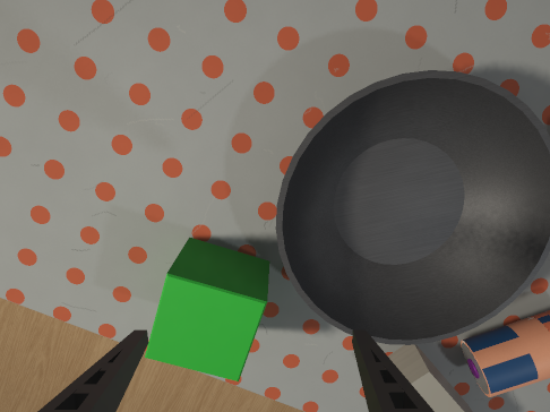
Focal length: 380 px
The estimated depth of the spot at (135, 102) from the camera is 19.7 cm.
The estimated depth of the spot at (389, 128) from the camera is 19.1 cm.
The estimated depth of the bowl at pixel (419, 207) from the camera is 20.6 cm.
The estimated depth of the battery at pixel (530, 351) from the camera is 20.2 cm.
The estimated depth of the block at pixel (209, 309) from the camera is 17.6 cm.
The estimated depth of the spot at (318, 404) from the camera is 24.8 cm.
